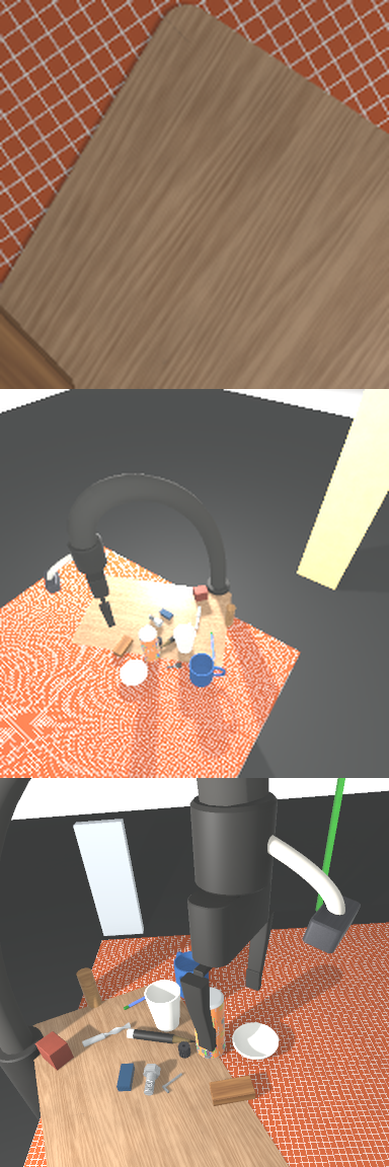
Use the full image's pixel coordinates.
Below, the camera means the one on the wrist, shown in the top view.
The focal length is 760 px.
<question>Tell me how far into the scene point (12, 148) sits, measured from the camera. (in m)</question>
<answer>Around 0.339 meters.</answer>
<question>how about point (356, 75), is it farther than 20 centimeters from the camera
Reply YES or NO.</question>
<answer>YES.</answer>
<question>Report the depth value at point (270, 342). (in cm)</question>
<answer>Around 37.4 centimeters.</answer>
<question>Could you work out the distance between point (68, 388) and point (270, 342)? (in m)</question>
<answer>Around 0.102 meters.</answer>
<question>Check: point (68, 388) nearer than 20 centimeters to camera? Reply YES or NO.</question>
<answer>NO.</answer>
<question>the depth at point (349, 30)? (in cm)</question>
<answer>Around 37.2 centimeters.</answer>
